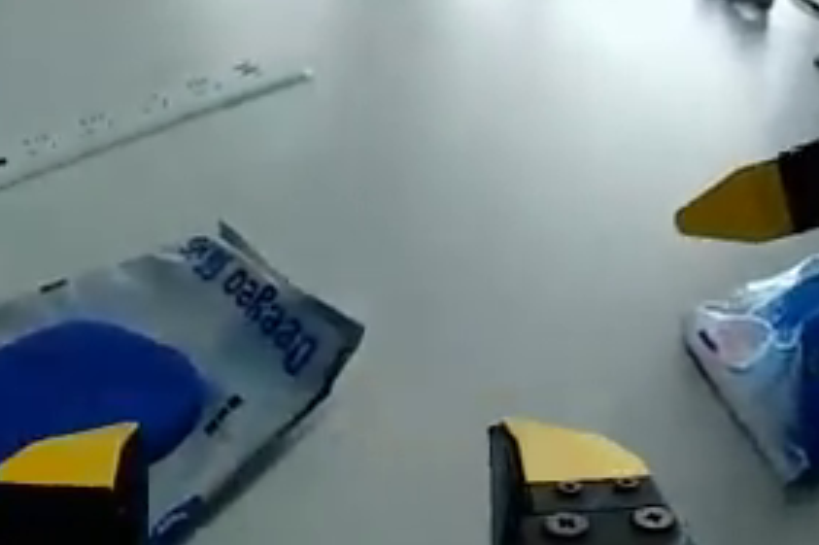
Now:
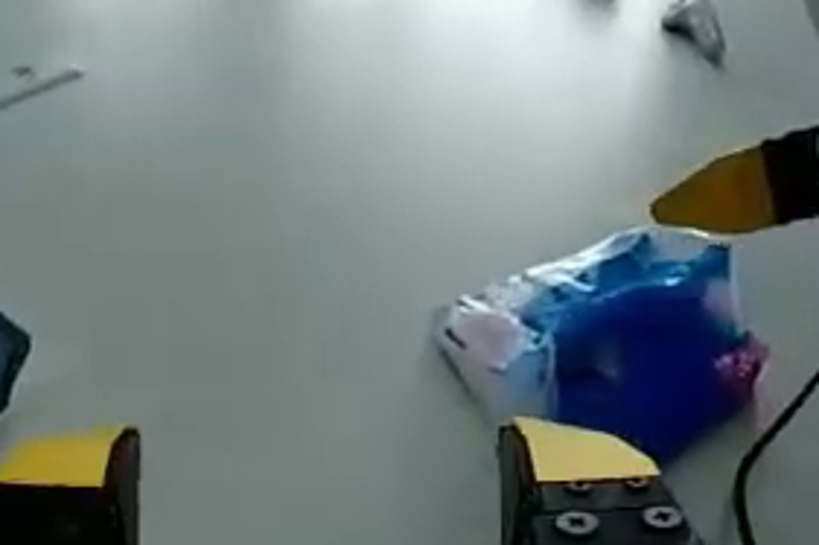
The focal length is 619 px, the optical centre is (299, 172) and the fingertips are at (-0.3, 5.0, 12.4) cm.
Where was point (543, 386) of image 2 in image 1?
[783, 384]
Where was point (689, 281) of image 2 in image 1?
out of view
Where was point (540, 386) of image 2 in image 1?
[779, 384]
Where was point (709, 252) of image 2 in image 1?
out of view
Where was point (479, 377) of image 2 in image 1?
[723, 378]
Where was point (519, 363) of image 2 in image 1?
[760, 364]
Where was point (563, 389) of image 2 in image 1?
[802, 387]
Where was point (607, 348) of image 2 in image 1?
[815, 356]
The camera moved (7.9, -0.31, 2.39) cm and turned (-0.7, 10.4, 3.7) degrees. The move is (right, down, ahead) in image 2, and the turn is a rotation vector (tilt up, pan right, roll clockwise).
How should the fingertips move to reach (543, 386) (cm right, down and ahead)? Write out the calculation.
Match in image 1: (783, 384)
Lens distortion: too large to triangulate
Depth by eye: about 18.7 cm
Right of the camera: about 8.2 cm
Down from the camera: about 7.1 cm
Offset = (right, down, depth) - fingertips = (8.2, 7.1, 18.7) - (-0.3, 5.0, 12.4) = (8.5, 2.1, 6.3) cm
Between the fingers? no
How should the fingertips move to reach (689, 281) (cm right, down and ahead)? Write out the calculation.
Match in image 1: out of view, so can't triangulate
Depth by eye: about 22.4 cm
Right of the camera: about 16.7 cm
Down from the camera: about 4.6 cm
Offset = (right, down, depth) - fingertips = (16.7, 4.6, 22.4) - (-0.3, 5.0, 12.4) = (17.0, -0.4, 10.0) cm
Between the fingers? no
